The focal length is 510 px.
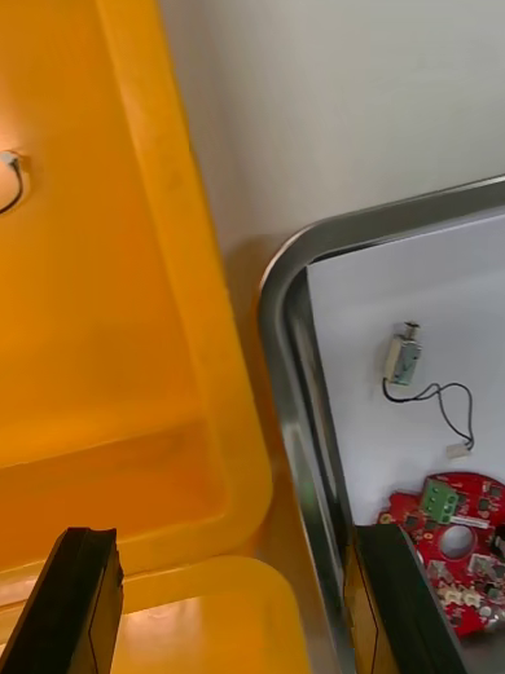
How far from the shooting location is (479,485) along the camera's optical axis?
0.267m

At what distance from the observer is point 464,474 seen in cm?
26.5

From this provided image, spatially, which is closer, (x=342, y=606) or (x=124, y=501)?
(x=124, y=501)

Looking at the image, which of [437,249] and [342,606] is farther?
[342,606]

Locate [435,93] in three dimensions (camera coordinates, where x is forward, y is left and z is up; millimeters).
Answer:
(209, -77, 103)

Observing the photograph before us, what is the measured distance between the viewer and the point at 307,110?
20.6 centimetres

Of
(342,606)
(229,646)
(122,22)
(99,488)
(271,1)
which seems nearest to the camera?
(122,22)

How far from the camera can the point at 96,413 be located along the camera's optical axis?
0.235m

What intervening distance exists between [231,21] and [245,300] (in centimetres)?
11.4

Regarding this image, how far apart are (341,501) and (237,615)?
3.35 inches

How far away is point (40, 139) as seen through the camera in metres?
0.196

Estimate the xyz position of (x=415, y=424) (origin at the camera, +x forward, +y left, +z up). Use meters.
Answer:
(0.254, -0.079, -0.043)

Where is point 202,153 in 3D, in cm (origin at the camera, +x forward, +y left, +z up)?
(20.7, 2.1, 7.7)

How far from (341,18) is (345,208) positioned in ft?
0.249

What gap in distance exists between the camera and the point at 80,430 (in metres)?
0.237

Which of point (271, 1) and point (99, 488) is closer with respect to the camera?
point (271, 1)

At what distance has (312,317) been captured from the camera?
0.751 ft

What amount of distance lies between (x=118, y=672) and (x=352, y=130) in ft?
0.983

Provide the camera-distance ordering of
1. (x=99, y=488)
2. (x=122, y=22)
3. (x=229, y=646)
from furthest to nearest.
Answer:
1. (x=229, y=646)
2. (x=99, y=488)
3. (x=122, y=22)

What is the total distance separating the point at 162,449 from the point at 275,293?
90 millimetres

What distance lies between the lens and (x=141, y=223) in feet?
0.691

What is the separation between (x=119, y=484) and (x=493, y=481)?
188mm

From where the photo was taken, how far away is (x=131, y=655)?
279mm
